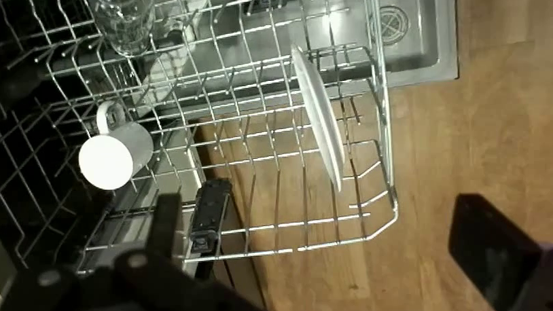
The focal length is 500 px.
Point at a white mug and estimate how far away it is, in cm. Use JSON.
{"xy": [117, 151], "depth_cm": 69.9}
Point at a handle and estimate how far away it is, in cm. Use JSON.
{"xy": [107, 104], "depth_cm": 72.1}
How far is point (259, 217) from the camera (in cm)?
158.6
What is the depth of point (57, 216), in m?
0.828
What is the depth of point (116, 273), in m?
0.112
